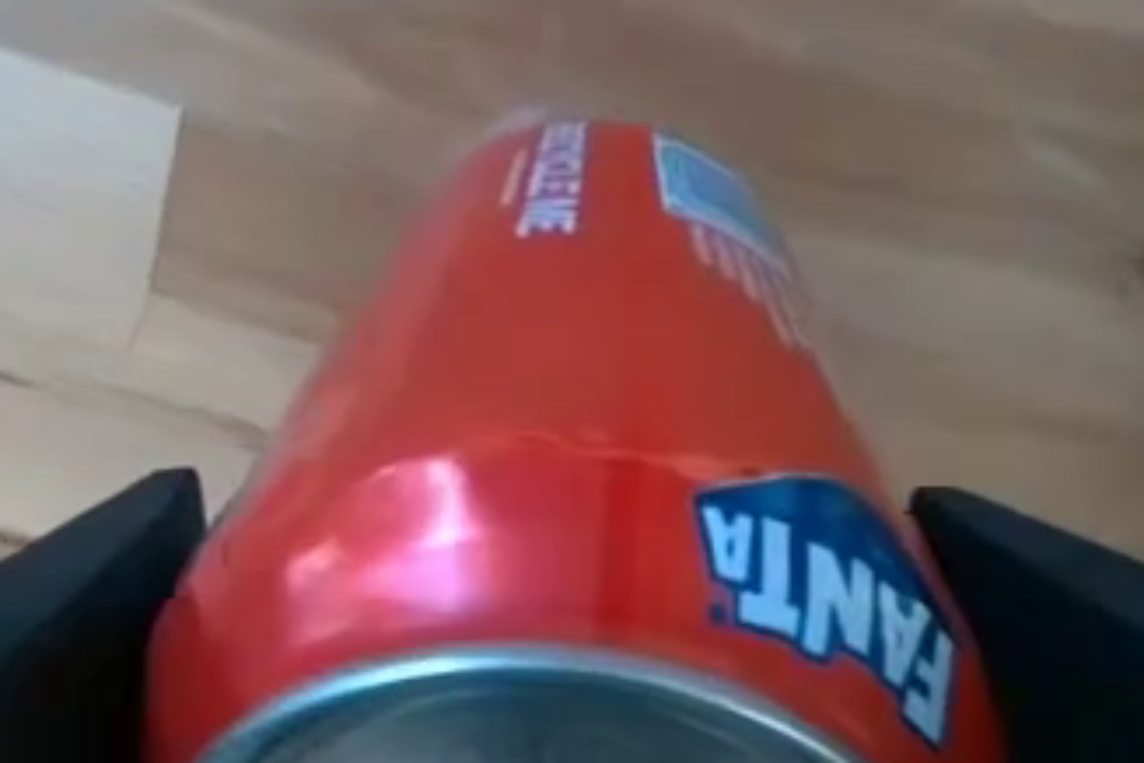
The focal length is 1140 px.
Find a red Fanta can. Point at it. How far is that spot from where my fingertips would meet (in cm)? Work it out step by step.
Where the fingertips would meet: at (585, 530), depth ≈ 10.9 cm
Red Fanta can: at (568, 705), depth ≈ 6.7 cm
Ahead = object depth − fingertip depth = 6.7 − 10.9 = -4.2 cm
Right of the fingertips ≈ -0.5 cm
Down from the fingertips ≈ 0.3 cm
Straight-line distance = √(ahead² + right² + down²) = √((-4.2)² + (-0.5)² + 0.3²) = 4.2 cm
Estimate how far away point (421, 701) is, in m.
0.067
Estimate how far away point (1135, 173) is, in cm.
16.6
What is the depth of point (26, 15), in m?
0.176
